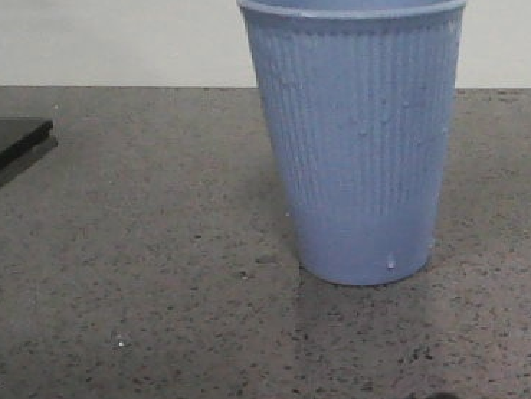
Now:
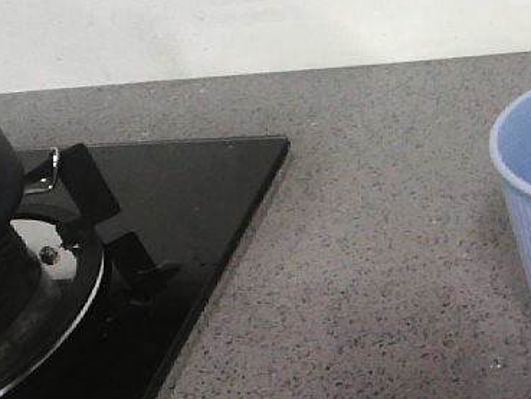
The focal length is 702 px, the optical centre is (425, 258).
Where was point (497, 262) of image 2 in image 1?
[260, 210]
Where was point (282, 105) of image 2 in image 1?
[55, 106]
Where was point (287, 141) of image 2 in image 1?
[49, 123]
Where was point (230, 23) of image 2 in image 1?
[10, 27]
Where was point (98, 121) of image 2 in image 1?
out of view
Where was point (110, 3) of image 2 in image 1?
out of view
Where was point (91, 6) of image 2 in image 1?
out of view
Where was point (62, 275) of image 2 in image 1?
out of view
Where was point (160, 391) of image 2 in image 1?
out of view
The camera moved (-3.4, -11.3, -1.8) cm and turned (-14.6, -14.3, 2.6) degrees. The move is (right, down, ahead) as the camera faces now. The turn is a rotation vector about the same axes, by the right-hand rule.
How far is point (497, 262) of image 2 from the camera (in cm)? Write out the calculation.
Match in image 1: (260, 210)
Lens distortion: small
Corrected for the turn = (260, 210) rotated by (14.6, 14.3, -2.6) degrees = (429, 30)
Parallax in y = 30 - 262 = -232 px
Pixels from centre = 30 - 258 = -228 px
Depth = (focal length * move down - pixels from centre * move ahead) / parallax = (702 * (-11.3) - (-228) * (-1.8)) / (-232) = (-7932.6 - 410.4) / (-232) = -8343 / (-232) = 36.0 cm
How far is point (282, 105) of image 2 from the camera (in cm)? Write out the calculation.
Match in image 1: (55, 106)
Lens distortion: small
Corrected for the turn = (55, 106) rotated by (14.6, 14.3, -2.6) degrees = (226, -58)
Parallax in y = -58 - 105 = -163 px
Pixels from centre = -58 - 258 = -316 px
Depth = (focal length * move down - pixels from centre * move ahead) / parallax = (702 * (-11.3) - (-316) * (-1.8)) / (-163) = (-7932.6 - 568.8) / (-163) = -8501.4 / (-163) = 52.2 cm
